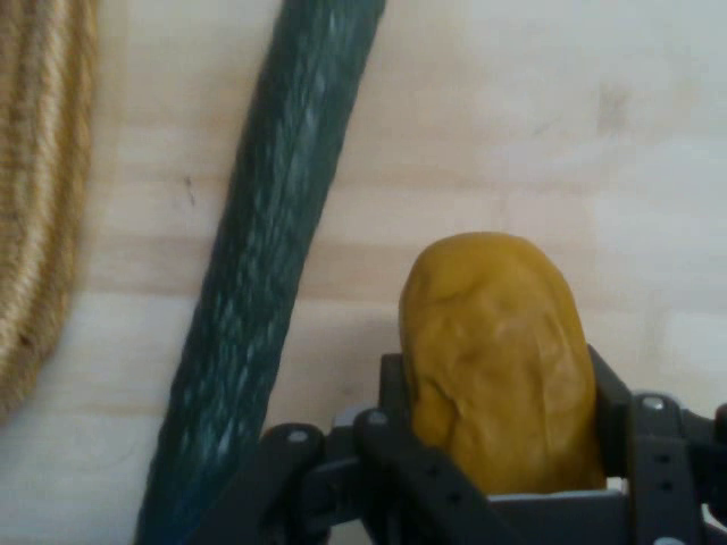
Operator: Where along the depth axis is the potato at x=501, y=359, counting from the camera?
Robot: About 152 mm
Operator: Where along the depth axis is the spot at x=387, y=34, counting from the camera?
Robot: About 282 mm
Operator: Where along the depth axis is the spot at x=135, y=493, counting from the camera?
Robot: About 258 mm
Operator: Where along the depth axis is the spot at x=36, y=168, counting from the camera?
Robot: About 242 mm
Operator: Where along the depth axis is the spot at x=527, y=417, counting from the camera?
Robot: About 149 mm
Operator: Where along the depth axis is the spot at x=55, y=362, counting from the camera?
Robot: About 264 mm
